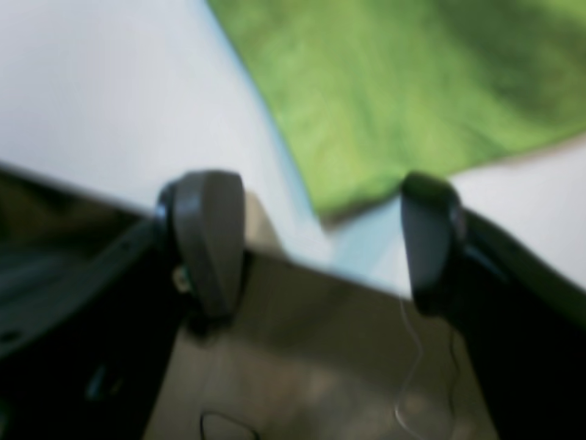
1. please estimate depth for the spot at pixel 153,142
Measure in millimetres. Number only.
114
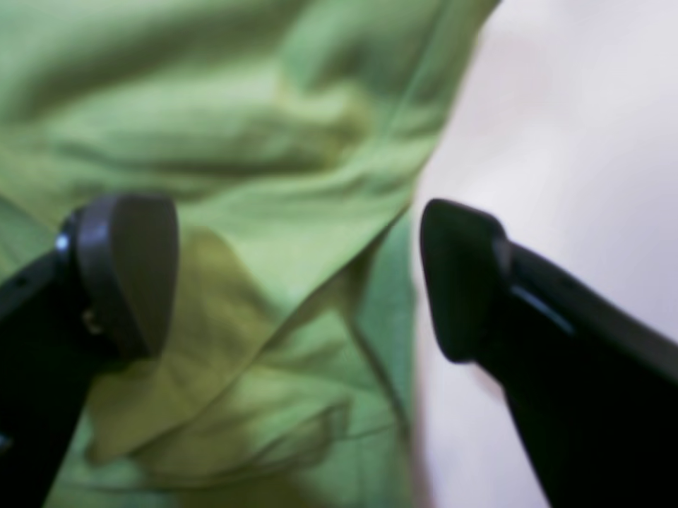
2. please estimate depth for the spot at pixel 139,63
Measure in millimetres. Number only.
96
